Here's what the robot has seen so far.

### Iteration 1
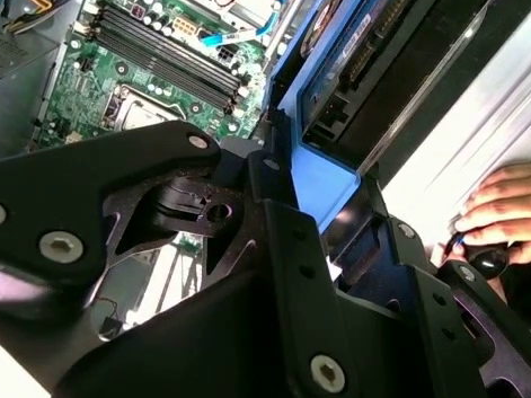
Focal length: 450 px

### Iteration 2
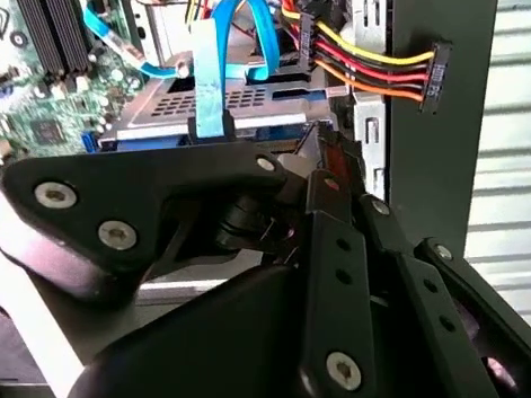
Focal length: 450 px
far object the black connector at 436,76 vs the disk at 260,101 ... The disk
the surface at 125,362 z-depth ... 6.0 cm
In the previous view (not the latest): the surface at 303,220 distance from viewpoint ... 9.5 cm
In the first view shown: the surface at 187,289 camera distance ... 48.2 cm
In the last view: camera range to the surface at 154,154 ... 9.7 cm
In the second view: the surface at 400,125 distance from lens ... 17.5 cm
